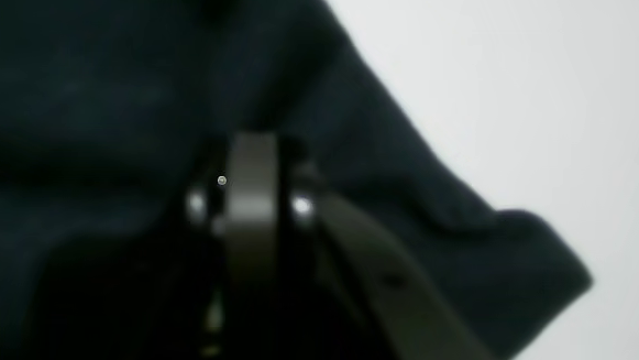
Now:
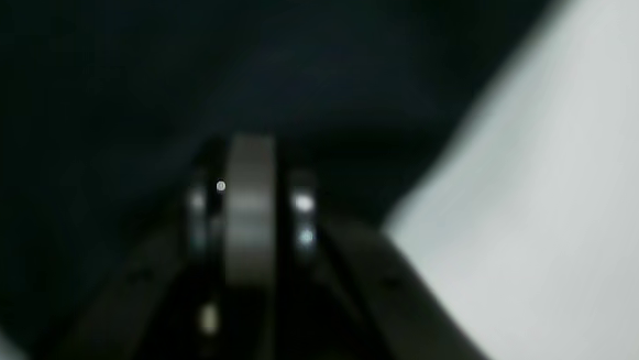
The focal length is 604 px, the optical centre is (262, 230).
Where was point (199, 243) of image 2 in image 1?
on the gripper
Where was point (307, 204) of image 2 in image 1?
on the gripper
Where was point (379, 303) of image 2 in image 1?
on the gripper
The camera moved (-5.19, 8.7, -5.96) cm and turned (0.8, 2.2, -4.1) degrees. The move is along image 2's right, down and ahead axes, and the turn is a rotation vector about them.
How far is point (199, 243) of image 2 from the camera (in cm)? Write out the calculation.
In image 1: it moves with the camera, so can't triangulate
Depth by eye ~ 9.3 cm
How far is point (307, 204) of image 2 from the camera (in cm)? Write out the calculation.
In image 1: it moves with the camera, so can't triangulate
Depth by eye ~ 9.5 cm
